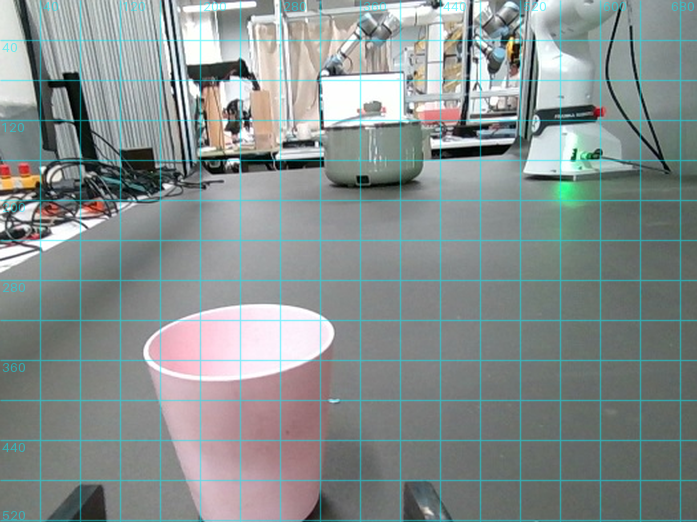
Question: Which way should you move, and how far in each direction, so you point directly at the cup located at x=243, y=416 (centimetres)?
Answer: 0.6 cm left; 2.8 cm up

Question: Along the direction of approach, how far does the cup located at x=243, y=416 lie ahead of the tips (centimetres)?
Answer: 2.0 cm

